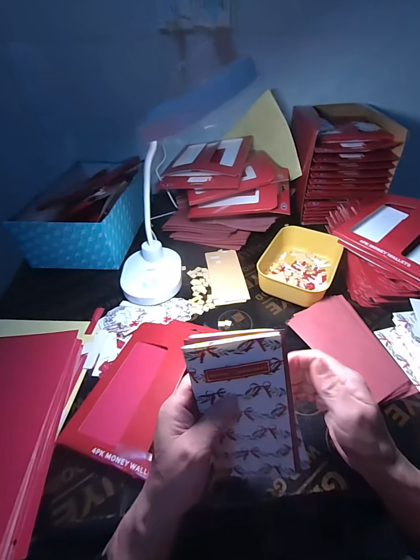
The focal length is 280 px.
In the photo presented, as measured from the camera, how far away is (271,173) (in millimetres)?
647

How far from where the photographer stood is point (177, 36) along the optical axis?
26.27 inches

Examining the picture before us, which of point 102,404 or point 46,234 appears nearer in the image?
point 102,404

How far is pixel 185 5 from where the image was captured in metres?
0.64

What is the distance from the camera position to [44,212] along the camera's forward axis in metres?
0.72

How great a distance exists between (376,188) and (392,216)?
0.17m

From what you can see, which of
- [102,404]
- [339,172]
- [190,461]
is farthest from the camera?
[339,172]

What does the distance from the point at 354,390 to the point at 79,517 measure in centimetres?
33.2

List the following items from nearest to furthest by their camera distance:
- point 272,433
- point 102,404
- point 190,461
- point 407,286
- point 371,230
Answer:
point 190,461, point 272,433, point 102,404, point 407,286, point 371,230

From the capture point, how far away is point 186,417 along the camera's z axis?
25.5cm

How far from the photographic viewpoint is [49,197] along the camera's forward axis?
71.0 cm

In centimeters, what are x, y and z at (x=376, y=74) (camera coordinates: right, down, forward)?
(49.7, -61.1, 79.9)

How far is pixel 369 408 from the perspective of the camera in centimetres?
24.5

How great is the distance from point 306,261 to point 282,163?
0.31 m

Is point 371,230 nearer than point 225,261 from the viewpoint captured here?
Yes

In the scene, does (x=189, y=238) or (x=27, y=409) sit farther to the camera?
(x=189, y=238)

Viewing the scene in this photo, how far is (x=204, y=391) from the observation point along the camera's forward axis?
10.55 inches

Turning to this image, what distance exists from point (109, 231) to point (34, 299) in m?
0.19

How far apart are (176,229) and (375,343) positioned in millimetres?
511

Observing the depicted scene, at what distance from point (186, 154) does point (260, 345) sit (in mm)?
745

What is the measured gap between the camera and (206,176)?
26.31 inches

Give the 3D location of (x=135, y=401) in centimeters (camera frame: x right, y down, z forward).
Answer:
(-10.0, 16.7, 39.9)

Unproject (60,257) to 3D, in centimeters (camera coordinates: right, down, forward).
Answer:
(-31.9, -4.9, 63.6)
